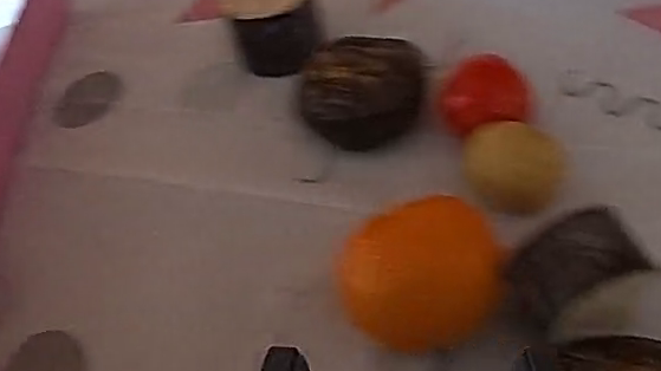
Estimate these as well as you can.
Jaw opening for the small yellow round fruit at (x=513, y=167)? Reply in plain English.
Roughly 1.1 in.
What is the depth value of the small yellow round fruit at (x=513, y=167)? Reply in plain English.
7.9 in, roughly.
